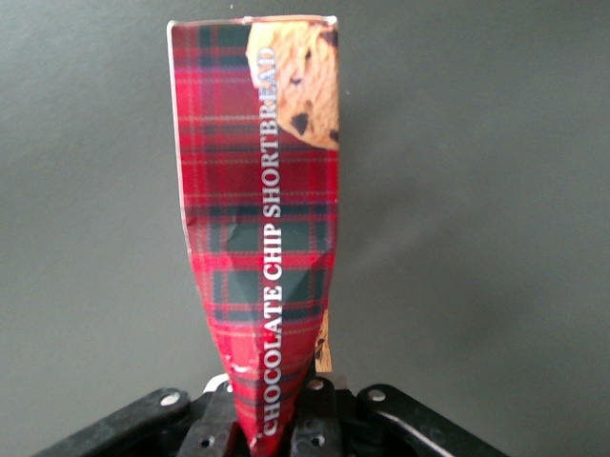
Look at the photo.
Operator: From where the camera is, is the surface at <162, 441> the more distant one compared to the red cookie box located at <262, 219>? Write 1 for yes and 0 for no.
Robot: 1
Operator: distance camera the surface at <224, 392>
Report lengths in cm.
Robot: The surface at <224, 392> sits about 11.2 cm away.
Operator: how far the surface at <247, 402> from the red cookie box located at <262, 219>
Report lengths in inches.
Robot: roughly 1.7 in
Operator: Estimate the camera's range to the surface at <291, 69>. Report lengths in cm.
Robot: Roughly 7.6 cm.
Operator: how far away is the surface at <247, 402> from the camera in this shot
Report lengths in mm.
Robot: Roughly 87 mm from the viewpoint.
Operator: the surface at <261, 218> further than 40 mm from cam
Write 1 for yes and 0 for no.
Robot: 1
